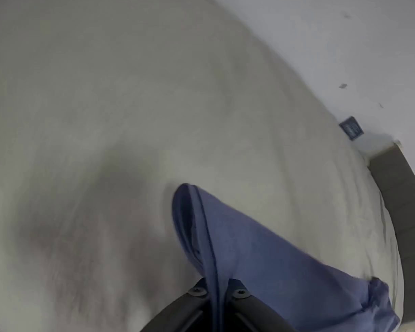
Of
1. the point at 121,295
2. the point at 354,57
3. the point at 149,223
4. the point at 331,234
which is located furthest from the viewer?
the point at 354,57

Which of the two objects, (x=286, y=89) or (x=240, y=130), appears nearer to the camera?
(x=240, y=130)

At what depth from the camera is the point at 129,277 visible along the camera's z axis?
0.402 ft

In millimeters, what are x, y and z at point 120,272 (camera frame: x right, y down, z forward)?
(-67, 76, 121)

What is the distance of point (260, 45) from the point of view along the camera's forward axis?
76.1 cm

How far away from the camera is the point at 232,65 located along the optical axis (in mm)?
394

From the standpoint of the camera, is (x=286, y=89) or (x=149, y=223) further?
(x=286, y=89)

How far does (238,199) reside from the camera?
0.217 meters

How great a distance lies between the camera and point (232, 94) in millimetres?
318

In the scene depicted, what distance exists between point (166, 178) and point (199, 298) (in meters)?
0.120

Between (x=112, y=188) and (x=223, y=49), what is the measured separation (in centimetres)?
41.4

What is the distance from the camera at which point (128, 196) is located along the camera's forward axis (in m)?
0.153

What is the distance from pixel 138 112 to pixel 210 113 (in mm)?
101

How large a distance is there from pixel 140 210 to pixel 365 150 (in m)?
1.599

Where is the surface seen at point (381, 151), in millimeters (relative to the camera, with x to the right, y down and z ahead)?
(1231, -153, 1015)

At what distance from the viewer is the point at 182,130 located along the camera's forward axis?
0.219m

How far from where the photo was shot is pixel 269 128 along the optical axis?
0.340 meters

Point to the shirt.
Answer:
(269, 256)
